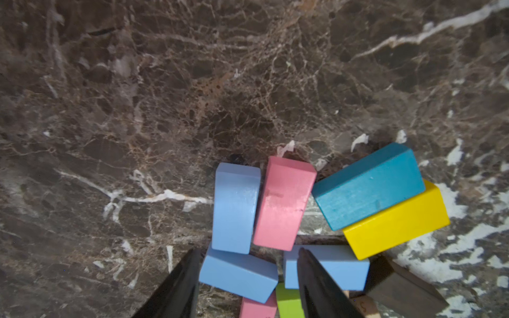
In the gripper's frame of reference, is the light blue brick at x=238, y=275 up or down from the jaws' axis, and how much in cm? No need to be exact. 5 cm down
1 cm forward along the gripper axis — would that still leave it short of the light blue brick at x=238, y=275? Yes or no? yes
